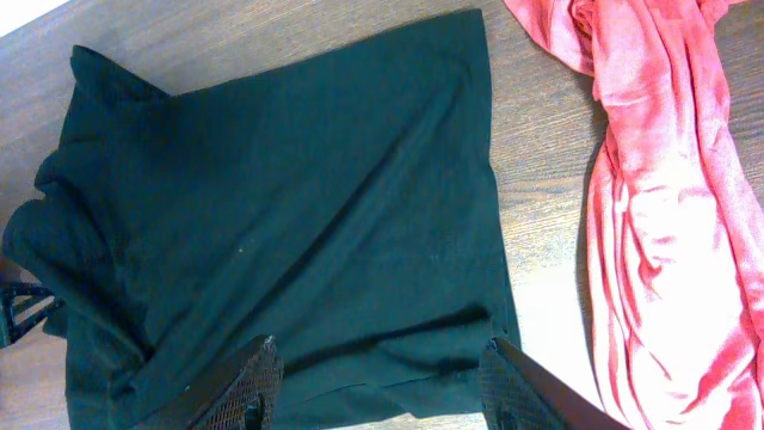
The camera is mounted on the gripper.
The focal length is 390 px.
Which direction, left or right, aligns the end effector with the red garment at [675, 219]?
right
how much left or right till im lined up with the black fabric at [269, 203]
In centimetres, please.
left by 12.3 cm
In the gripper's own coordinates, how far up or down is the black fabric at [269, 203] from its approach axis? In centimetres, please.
down by 9.5 cm
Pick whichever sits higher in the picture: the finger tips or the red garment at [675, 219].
the red garment at [675, 219]
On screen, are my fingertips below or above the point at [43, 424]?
above
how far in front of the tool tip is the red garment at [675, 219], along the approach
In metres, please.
0.220 m
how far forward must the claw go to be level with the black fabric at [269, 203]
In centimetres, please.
32.1 cm
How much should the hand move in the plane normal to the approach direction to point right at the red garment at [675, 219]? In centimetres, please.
right by 24.6 cm; down by 6.5 cm
